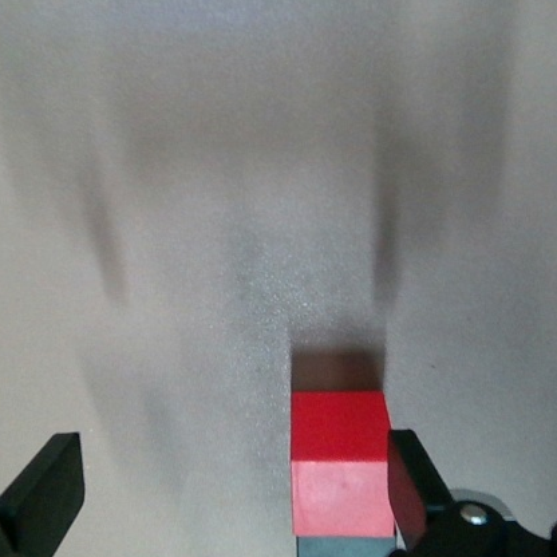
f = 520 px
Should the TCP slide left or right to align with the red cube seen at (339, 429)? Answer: right
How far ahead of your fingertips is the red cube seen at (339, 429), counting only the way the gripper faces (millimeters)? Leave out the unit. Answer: 14
